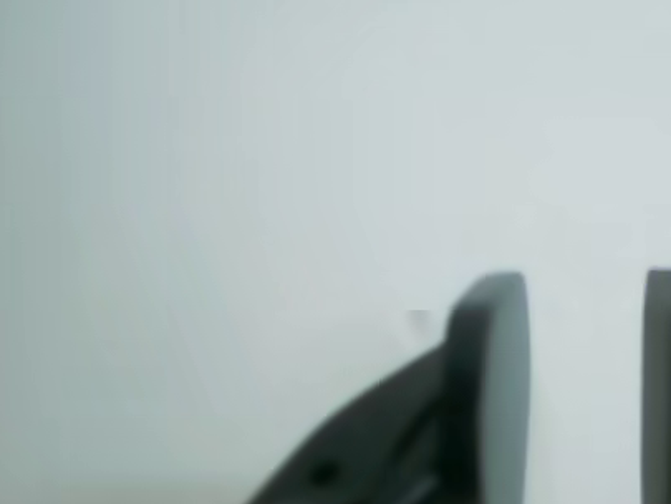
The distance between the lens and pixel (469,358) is 9.3 centimetres.
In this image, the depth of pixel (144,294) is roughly 22.4 centimetres.
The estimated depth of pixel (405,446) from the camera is 8.8 centimetres.
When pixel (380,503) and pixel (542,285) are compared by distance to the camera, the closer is pixel (380,503).
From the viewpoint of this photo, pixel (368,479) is 8.2 centimetres away.
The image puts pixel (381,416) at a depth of 9.2 centimetres.
